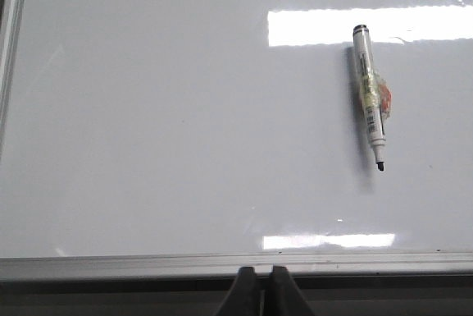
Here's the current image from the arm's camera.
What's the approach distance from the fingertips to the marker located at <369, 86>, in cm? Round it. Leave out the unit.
26
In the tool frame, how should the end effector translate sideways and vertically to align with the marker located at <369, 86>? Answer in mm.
right 97 / up 24
